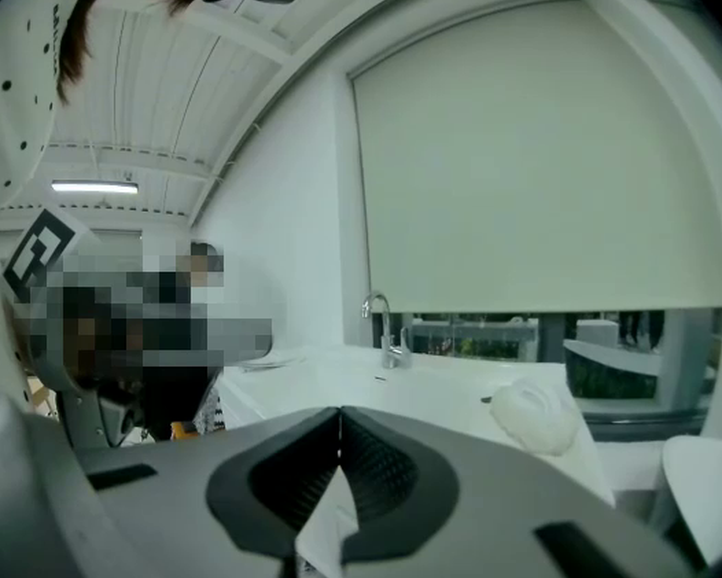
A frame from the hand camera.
> Give the depth of point (254, 207) relative to the camera.
A) 92cm
B) 141cm
B
> please estimate depth for point (453, 272)
A) 80cm
B) 10cm
C) 19cm
D) 39cm
A
> Which is the more distant of point (218, 238) and point (287, 387)?
A) point (287, 387)
B) point (218, 238)
B
> Quick check: how far is point (417, 302) from point (363, 330)?
A) 66cm
B) 30cm
C) 145cm
B
> I'm wondering how far point (254, 207) is from point (453, 272).
A) 144cm
B) 213cm
C) 97cm
A
